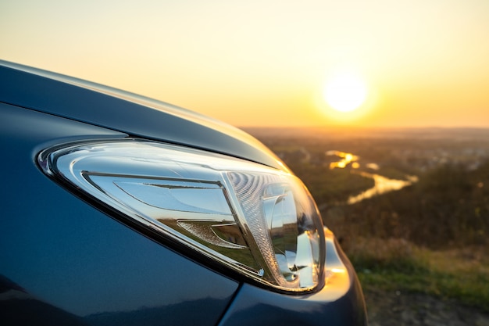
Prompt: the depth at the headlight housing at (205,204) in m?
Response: 1.18

